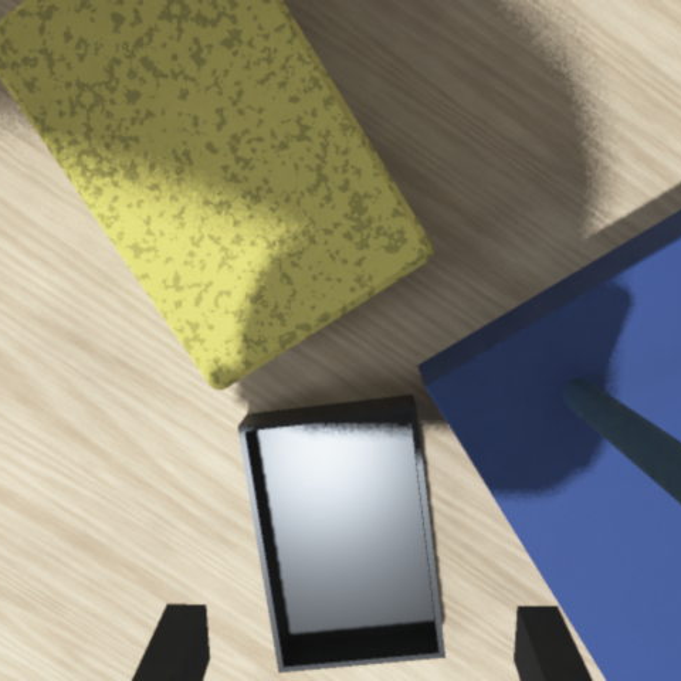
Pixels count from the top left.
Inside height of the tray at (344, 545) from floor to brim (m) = 0.011
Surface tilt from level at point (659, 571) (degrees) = 0
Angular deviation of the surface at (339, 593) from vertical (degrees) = 90
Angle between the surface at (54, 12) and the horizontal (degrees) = 0
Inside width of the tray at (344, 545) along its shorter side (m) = 0.049
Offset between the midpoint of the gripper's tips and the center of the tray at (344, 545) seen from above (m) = 0.015
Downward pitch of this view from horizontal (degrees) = 80
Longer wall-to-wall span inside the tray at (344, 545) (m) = 0.077
